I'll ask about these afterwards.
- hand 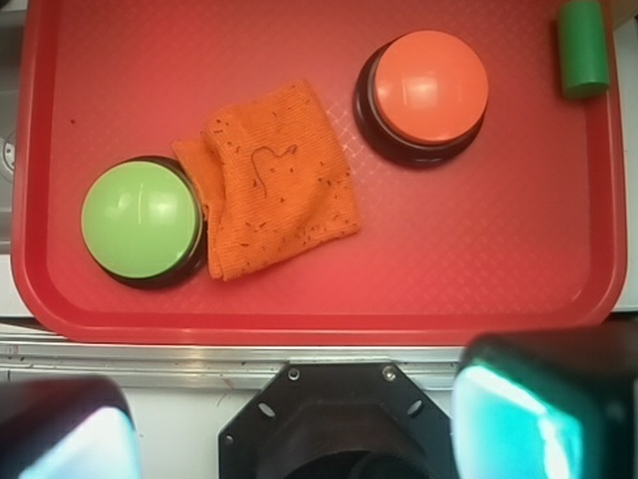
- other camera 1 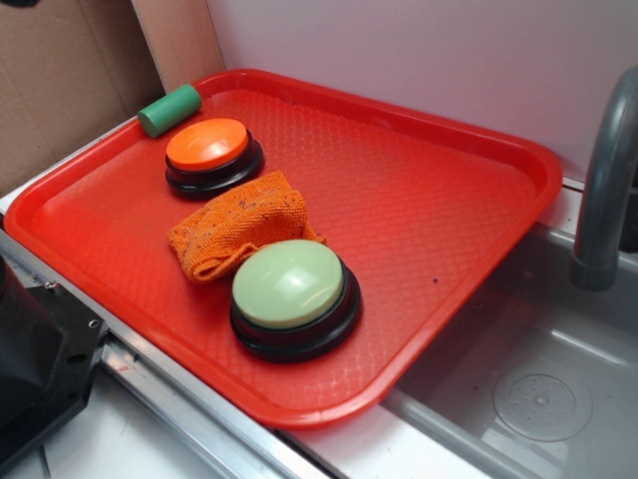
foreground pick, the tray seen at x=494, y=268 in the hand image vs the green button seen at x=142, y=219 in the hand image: green button
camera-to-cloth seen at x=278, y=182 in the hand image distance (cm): 26
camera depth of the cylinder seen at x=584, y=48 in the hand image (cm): 28
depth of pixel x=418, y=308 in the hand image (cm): 29
